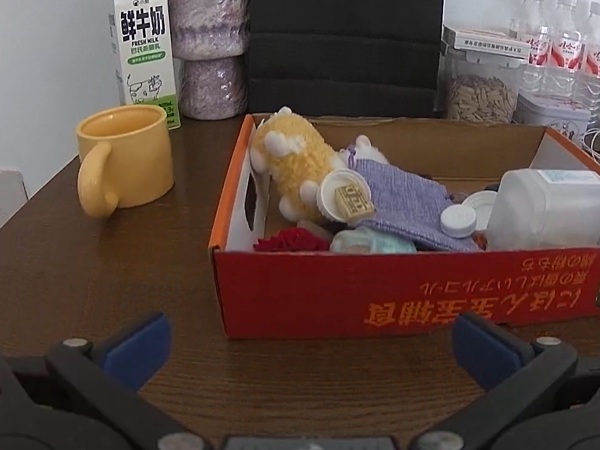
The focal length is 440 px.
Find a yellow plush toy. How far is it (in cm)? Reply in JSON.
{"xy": [289, 149], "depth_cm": 35.4}
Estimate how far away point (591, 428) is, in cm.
5.4
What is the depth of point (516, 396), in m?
0.069
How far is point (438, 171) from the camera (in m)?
0.465
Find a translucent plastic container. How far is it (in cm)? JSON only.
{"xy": [543, 208], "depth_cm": 25.9}
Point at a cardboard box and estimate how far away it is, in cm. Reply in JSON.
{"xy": [270, 293], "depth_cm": 24.8}
